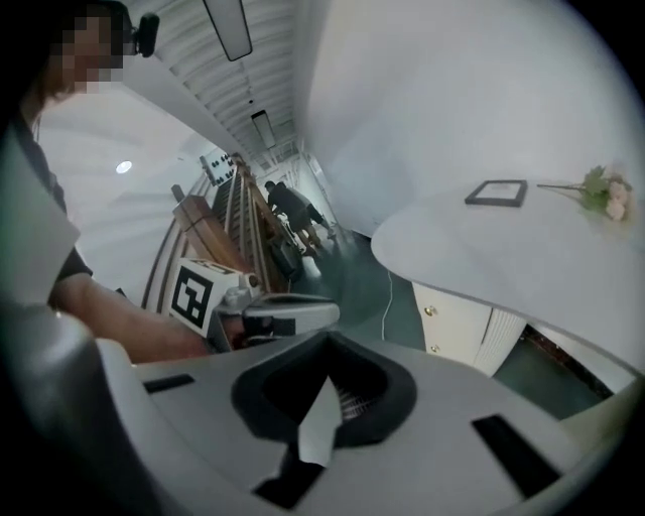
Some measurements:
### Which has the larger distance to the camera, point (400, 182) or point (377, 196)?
point (377, 196)

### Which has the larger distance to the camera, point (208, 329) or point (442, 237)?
point (442, 237)

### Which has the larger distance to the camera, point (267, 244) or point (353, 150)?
point (267, 244)

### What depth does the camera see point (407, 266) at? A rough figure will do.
0.26 metres

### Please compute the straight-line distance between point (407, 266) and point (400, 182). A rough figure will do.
0.97 metres

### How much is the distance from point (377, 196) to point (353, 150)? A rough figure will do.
0.51 metres

